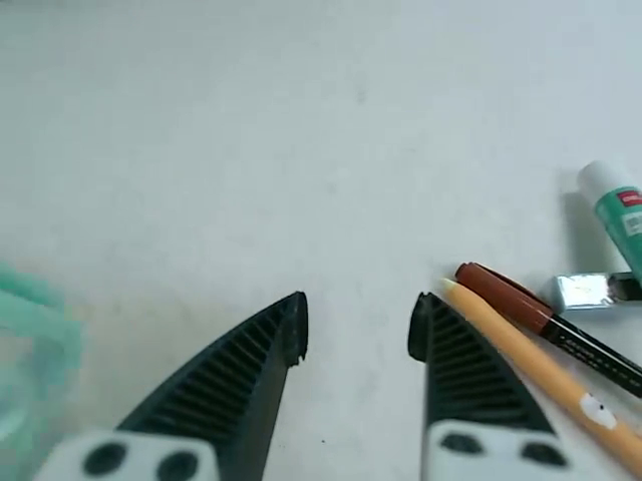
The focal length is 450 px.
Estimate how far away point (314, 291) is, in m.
0.224
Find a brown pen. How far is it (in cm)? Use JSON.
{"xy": [517, 300], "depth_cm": 18.8}
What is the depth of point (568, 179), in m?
0.243
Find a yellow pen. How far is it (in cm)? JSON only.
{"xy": [531, 366], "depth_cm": 17.9}
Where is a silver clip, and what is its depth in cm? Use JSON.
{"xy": [587, 292], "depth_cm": 18.6}
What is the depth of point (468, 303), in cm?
19.2
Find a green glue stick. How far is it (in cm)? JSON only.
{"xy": [618, 211], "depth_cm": 18.5}
